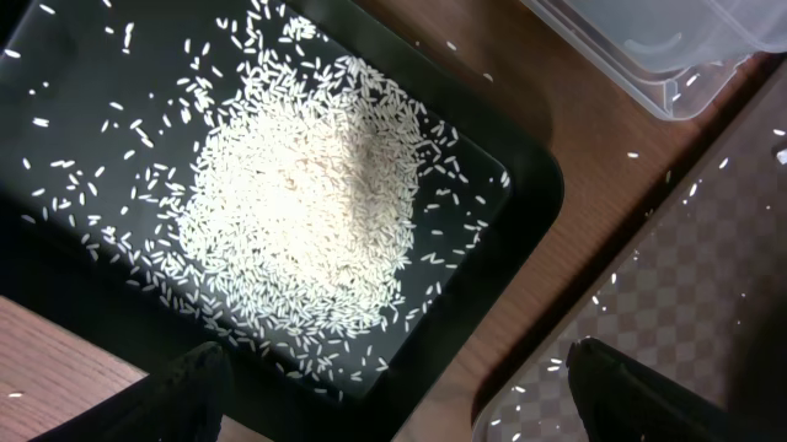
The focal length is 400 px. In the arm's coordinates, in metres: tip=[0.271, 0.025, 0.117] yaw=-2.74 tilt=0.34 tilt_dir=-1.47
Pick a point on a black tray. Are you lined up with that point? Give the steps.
Black tray: at (83, 296)
Where the gripper would land: (371, 254)
Gap right in the picture ≈ -0.141 m
Gap up in the picture ≈ -0.017 m
Picture right, in the arm's axes = (cos(yaw), sin(yaw)) = (cos(-2.74), sin(-2.74)) = (-0.920, -0.391)
Picture up, in the arm's axes = (-sin(yaw), cos(yaw)) = (0.391, -0.920)
Move = gap right × picture right + gap up × picture up = -0.141 × (-0.920, -0.391) + (-0.017) × (0.391, -0.920) = (0.123, 0.071) m
Goal = tip + move = (0.271, 0.025) + (0.123, 0.071) = (0.394, 0.096) m
Length of the move = √(0.123² + 0.071²) = 0.142 m
Lined up (within 0.02 m)? 0.142 ≥ 0.02, so no
